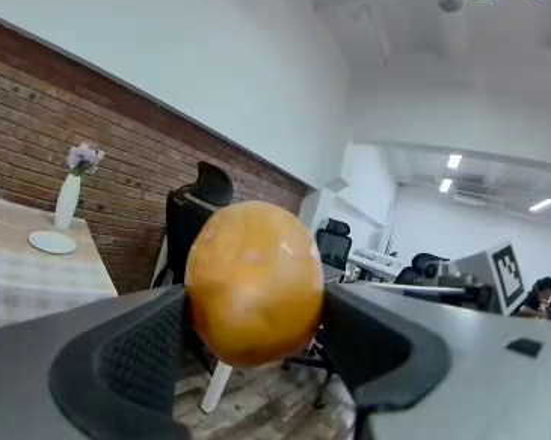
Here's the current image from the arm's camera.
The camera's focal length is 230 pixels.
Roughly how far is the surface at (421, 79) from the surface at (264, 330) in the actual scene? Answer in cm.
Answer: 303.3 cm
Camera-to-surface at (461, 86) range? Answer in cm.
Answer: 180.9 cm
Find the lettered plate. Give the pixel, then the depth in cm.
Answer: This photo doesn't show any lettered plate.
Locate the food and estimate the distance from the camera (cm).
Answer: (254, 282), 8.5 cm
